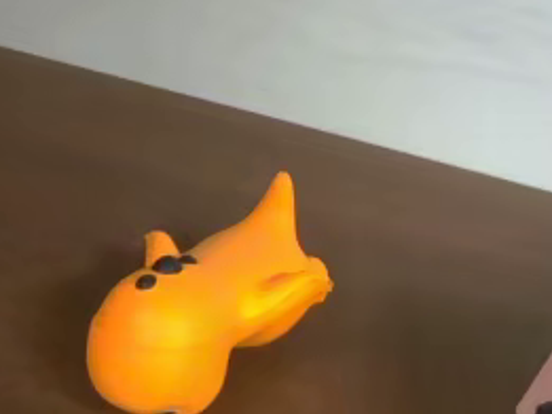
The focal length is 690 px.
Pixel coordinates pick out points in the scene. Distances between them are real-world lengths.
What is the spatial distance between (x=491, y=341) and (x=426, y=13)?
0.937 ft

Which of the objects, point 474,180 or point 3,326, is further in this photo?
point 474,180

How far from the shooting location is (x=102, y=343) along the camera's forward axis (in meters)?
0.278

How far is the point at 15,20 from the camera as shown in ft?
2.011

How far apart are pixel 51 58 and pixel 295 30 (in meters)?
0.229

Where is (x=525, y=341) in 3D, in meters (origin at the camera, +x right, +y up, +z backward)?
(0.151, -0.082, -0.436)

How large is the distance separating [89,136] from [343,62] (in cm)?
23.1

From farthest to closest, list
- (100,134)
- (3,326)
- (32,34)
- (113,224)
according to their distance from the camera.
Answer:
(32,34)
(100,134)
(113,224)
(3,326)

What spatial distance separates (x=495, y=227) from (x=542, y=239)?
0.118 feet

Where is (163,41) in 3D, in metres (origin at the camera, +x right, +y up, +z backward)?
(-0.102, 0.150, -0.611)

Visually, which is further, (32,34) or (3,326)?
(32,34)

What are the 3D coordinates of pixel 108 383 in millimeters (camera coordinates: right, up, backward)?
(-69, -73, -279)

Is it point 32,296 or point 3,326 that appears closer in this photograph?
point 3,326

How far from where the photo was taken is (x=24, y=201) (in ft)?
1.388

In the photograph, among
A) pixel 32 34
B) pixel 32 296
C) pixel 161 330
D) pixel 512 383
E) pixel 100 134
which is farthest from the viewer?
pixel 32 34

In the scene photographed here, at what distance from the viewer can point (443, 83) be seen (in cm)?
60.7

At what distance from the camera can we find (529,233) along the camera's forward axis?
1.845ft

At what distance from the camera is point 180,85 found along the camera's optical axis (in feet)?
2.063

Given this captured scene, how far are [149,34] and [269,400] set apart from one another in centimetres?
38.5

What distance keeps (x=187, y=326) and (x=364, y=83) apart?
38.5 cm

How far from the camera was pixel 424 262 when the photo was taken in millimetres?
484

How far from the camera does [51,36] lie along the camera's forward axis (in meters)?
0.618

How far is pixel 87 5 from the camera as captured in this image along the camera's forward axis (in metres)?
0.601
